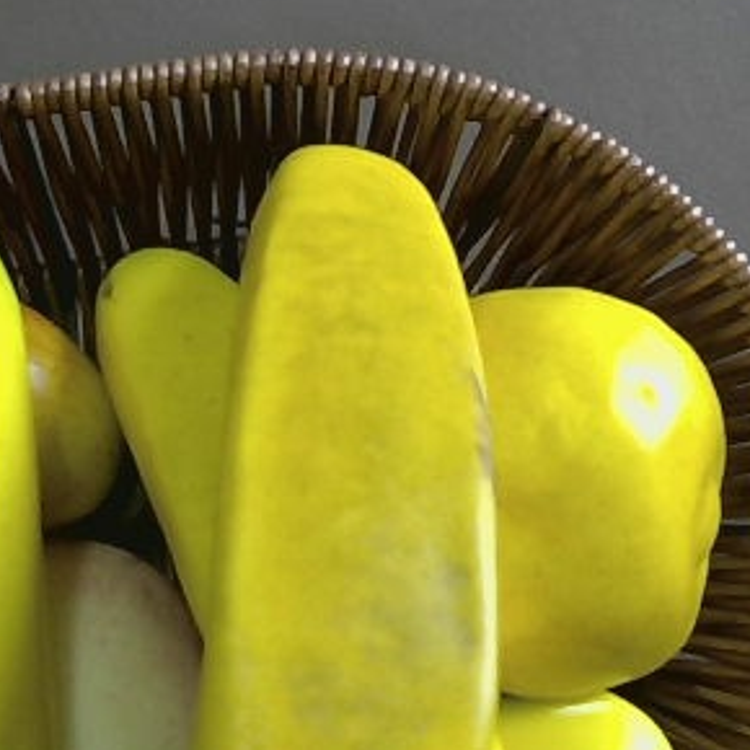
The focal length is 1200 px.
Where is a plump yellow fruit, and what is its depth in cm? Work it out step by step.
Location: (609, 446)
Endpoints: (593, 294), (621, 680)
Apparent size = √((621 − 593)² + (680 − 294)²) = 387 px
True size ≈ 7.0 cm
Depth = focal length × true size / apparent size = 1200 × 7.0 / 387 = 21.7 cm
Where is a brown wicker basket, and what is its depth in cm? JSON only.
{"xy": [91, 166], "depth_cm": 25.1}
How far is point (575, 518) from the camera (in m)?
0.205
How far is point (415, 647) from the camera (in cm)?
14.7
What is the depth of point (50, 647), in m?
0.193
